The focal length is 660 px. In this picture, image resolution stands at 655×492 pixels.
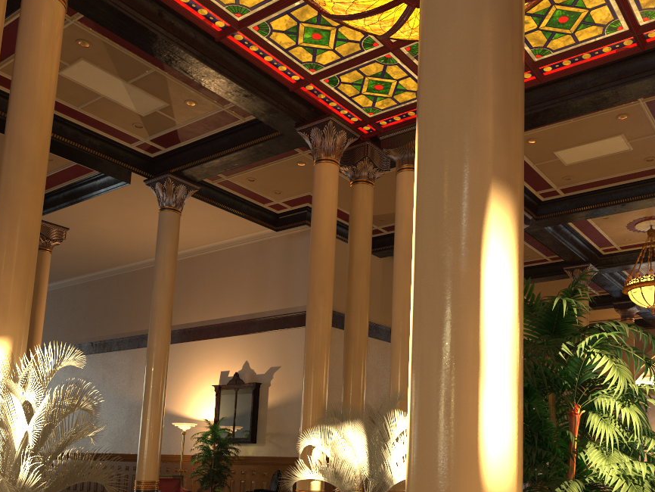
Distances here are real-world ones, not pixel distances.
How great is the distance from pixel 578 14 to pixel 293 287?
827 centimetres

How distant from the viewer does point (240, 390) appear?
14306 millimetres

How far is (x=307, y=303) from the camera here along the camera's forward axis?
8.88 meters

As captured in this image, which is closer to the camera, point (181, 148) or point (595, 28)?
point (595, 28)

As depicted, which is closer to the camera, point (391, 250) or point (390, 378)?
point (390, 378)

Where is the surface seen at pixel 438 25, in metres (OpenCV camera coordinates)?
(0.35, -0.69, 2.20)

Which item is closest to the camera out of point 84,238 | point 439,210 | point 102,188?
point 439,210

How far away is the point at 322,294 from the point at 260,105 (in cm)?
262

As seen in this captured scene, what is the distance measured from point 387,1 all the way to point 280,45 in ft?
6.78

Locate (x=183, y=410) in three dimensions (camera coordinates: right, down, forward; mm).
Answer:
(-3345, 3864, 15475)

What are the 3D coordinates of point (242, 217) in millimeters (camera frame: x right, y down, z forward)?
(-1633, -510, 13265)

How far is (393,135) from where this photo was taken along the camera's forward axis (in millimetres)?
9610

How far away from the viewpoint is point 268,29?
821cm

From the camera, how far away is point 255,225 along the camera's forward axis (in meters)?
14.9

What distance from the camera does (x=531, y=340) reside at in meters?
2.73

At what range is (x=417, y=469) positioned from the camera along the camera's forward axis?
5.92 feet

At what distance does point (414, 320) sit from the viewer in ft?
6.50

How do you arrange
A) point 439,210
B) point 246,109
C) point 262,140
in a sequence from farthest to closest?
point 262,140 → point 246,109 → point 439,210

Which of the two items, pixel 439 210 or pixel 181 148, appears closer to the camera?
pixel 439 210

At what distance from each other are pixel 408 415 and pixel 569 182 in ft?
34.6

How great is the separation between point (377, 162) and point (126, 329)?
10.3 metres

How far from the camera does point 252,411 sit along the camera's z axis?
45.4 feet

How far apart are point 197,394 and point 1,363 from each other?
10.1m
